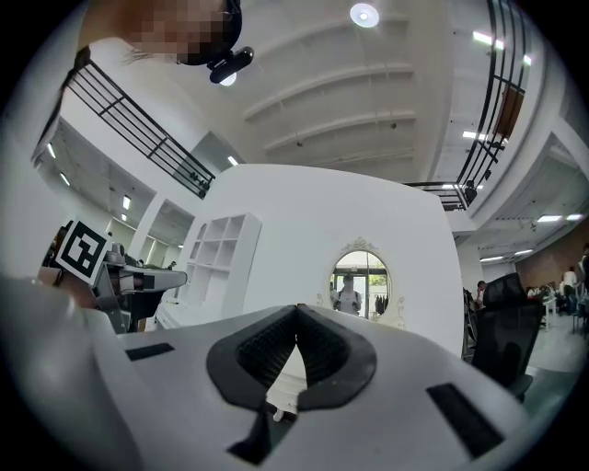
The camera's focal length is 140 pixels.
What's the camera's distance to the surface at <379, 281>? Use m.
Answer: About 0.896 metres.
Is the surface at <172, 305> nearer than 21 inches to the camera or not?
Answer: No.
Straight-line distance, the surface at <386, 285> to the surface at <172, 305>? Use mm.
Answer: About 1937 millimetres.
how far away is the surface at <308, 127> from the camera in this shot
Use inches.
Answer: About 157.2 inches.
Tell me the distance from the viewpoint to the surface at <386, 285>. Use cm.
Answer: About 86.0 centimetres.
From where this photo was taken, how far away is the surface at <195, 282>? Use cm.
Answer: About 145.1 centimetres.
